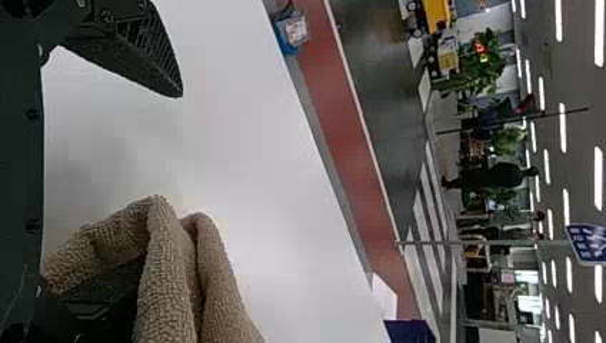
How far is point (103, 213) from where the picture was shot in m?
0.186

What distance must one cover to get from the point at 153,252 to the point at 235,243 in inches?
5.23

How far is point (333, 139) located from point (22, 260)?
8.432 feet

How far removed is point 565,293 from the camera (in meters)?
6.524

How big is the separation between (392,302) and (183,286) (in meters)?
2.601

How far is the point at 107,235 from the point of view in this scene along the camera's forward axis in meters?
0.160

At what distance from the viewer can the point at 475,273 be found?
732.1 cm

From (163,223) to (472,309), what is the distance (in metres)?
8.750

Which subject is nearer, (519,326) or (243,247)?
(243,247)

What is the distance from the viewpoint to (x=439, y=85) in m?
7.459

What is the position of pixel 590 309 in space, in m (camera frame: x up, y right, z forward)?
(-2.555, 5.273, 5.633)

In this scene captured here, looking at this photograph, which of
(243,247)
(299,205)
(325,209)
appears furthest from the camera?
(325,209)

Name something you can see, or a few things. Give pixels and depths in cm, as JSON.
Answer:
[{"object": "towel", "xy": [172, 293], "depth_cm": 12.8}]

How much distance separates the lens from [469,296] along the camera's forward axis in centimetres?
727.5

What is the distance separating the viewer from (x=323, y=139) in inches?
99.35

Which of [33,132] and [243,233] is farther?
[243,233]

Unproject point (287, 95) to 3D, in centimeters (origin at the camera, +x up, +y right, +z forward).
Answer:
(9.3, -1.9, 38.3)

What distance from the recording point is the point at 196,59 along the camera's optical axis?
26.3 cm
